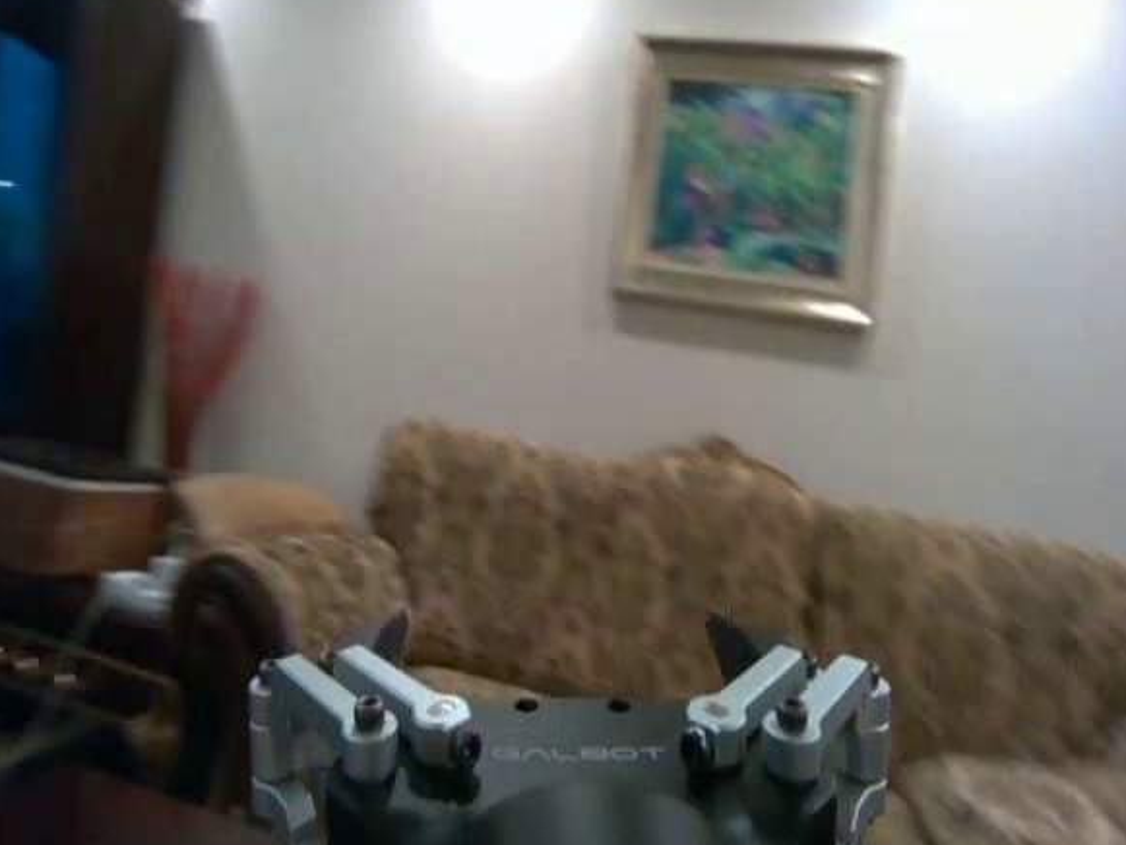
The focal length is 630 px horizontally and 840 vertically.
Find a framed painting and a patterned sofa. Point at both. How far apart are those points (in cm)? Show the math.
Framed painting: pixel (756, 181), depth ≈ 202.6 cm
Patterned sofa: pixel (675, 547), depth ≈ 171.3 cm
Difference across the image ≈ 90.4 cm
Depth difference = 202.6 − 171.3 = 31.3 cm
Total distance = √(difference across the image² + depth difference²) = √(90.4² + 31.3²) = 95.7 cm
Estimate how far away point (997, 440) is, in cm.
183.7
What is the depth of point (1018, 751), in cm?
142.5
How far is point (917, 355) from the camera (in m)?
1.90
